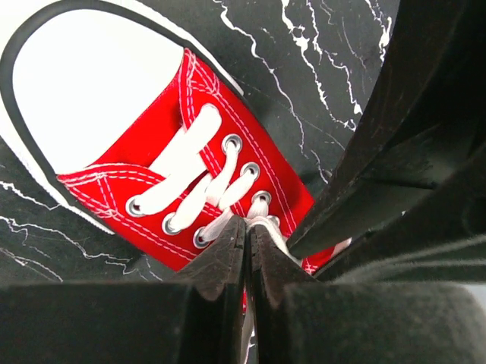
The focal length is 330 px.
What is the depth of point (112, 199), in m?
0.121
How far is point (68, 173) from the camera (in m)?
0.113
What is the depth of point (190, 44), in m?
0.132
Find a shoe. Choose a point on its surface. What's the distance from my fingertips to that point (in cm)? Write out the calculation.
Where the fingertips would meet: pixel (247, 224), depth ≈ 14.9 cm
Shoe: pixel (122, 119), depth ≈ 11.6 cm
Ahead = object depth − fingertip depth = 11.6 − 14.9 = -3.3 cm
Right of the fingertips ≈ -4.4 cm
Down from the fingertips ≈ -4.1 cm
Distance = √(ahead² + right² + down²) = √((-3.3)² + (-4.4)² + (-4.1)²) = 6.9 cm
